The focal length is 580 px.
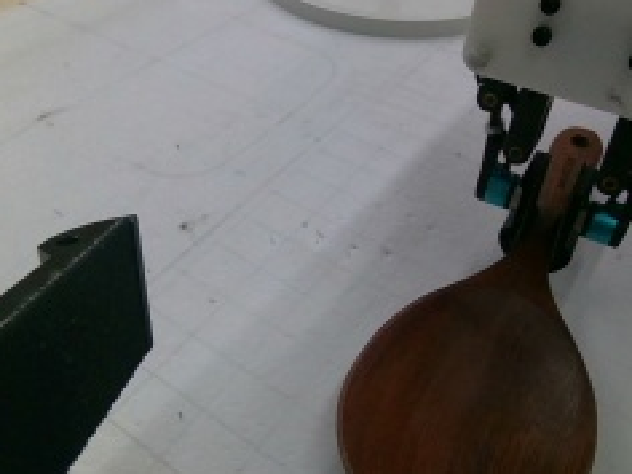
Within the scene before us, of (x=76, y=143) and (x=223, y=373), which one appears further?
(x=76, y=143)

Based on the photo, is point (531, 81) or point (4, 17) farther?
point (4, 17)

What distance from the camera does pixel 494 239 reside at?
0.839 ft

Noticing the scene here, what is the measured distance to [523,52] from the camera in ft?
0.452

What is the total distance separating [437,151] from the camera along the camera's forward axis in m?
0.301

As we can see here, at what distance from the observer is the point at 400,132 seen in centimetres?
31.1

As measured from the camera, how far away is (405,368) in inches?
7.43

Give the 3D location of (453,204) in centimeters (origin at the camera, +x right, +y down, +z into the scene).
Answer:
(6.6, -1.5, 27.2)

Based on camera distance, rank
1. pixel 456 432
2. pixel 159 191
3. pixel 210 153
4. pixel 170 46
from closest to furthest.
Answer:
pixel 456 432 < pixel 159 191 < pixel 210 153 < pixel 170 46

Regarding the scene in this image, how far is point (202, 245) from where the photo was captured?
0.251 m

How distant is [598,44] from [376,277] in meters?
0.132

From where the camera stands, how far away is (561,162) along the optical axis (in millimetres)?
221

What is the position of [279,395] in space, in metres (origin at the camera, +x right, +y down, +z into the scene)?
(-0.012, 0.054, 0.203)

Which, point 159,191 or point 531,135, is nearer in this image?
point 531,135

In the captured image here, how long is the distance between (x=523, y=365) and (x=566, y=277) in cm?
6.9

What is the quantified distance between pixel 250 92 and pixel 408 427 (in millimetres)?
223

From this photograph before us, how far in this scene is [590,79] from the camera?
13.5cm

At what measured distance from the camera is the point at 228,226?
25.9cm

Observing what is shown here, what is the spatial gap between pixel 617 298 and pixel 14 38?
1.229 feet

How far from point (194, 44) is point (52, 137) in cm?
11.6

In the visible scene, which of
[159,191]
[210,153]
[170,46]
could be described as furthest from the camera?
[170,46]

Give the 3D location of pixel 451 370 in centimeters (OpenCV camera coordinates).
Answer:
(4.4, 4.3, 18.8)

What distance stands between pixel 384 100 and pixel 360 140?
44 millimetres
